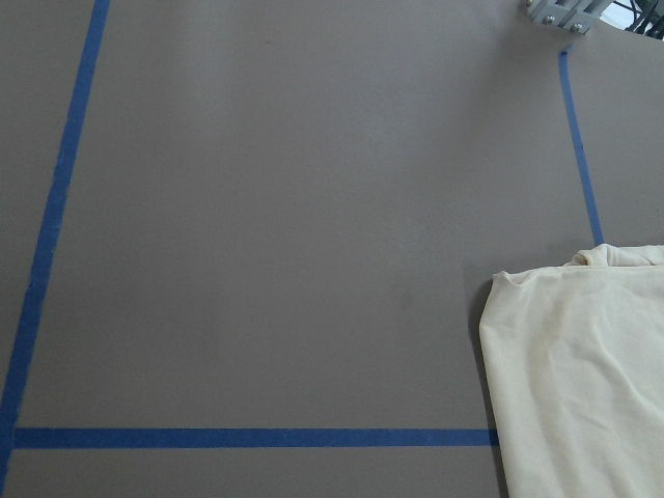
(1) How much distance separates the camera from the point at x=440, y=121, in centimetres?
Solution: 39.0cm.
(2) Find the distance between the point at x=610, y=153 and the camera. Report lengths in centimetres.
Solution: 43.5cm.
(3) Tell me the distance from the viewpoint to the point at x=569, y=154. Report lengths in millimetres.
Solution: 418mm.
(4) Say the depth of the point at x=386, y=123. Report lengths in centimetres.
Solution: 37.3cm.
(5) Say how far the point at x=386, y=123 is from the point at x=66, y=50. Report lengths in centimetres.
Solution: 22.7cm.
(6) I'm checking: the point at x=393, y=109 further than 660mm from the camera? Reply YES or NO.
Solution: NO.
